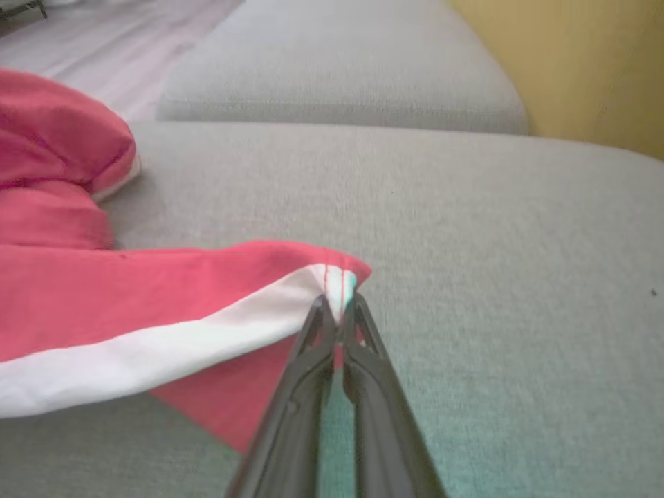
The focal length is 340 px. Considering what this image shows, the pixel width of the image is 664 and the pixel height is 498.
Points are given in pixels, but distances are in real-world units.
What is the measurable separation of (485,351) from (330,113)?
39.7cm

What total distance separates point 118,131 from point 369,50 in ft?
1.458

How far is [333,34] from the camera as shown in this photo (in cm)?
57.6

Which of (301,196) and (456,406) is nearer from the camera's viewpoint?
(456,406)

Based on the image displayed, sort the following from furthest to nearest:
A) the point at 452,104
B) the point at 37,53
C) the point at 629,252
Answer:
the point at 37,53
the point at 452,104
the point at 629,252

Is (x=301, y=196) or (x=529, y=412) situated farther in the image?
(x=301, y=196)

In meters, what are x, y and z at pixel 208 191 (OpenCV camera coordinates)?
(-0.085, -0.039, 0.238)

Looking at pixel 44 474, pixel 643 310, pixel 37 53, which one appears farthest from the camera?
pixel 37 53

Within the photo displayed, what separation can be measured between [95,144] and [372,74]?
0.396 m

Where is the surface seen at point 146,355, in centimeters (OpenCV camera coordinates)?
(-5.9, 3.4, 10.5)

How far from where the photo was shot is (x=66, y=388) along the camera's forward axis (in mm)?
104

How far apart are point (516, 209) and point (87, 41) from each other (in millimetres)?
2477

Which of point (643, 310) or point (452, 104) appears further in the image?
point (452, 104)

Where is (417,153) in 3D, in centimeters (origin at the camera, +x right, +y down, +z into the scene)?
(7.2, -8.1, 29.5)

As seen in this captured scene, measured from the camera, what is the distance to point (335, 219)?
0.724 ft

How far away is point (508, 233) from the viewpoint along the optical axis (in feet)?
0.720

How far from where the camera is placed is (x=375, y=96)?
474mm

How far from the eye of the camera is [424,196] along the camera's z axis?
9.61 inches

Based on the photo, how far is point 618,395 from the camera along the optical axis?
0.145 meters

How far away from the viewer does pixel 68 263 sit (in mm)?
139

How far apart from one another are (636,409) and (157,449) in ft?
0.673

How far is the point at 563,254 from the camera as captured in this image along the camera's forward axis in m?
0.208

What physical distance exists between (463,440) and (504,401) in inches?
1.07
